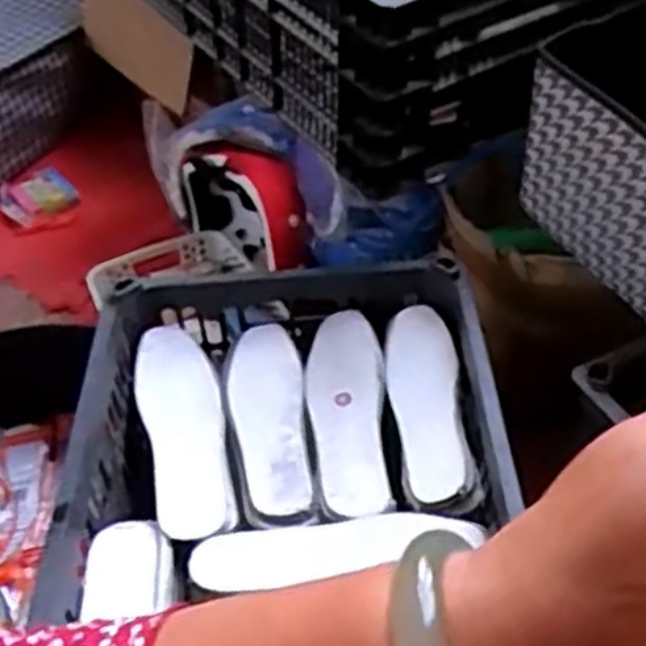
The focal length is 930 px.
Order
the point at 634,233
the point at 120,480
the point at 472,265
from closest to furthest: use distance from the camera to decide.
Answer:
the point at 634,233
the point at 120,480
the point at 472,265

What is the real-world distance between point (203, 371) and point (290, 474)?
13.6 centimetres

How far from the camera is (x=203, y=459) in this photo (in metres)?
0.838

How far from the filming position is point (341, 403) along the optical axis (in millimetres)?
863

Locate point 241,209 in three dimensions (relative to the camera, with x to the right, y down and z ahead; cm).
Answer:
(-11.5, -16.1, 132.2)

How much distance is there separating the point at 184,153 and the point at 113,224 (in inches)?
11.05

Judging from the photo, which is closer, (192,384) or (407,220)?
(192,384)

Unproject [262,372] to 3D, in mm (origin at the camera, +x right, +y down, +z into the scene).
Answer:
(-56, 46, 880)

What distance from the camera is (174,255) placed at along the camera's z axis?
1281mm

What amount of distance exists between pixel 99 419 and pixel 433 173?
0.435 meters

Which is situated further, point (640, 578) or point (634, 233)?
point (634, 233)

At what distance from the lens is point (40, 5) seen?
1.707m

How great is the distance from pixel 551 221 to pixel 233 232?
1.947 feet

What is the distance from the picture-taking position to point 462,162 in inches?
39.47

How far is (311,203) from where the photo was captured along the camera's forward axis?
1146mm

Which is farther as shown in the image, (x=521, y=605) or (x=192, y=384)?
(x=192, y=384)

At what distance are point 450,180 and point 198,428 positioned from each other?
38.5cm

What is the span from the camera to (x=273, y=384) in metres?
0.866

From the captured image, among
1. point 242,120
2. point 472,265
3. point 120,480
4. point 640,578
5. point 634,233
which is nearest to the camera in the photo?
point 640,578

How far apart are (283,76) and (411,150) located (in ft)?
0.620

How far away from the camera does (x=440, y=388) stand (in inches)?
32.89

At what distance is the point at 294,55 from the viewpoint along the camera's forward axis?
1030 millimetres

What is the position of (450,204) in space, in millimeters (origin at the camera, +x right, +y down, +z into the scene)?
(141, -131, 1008)
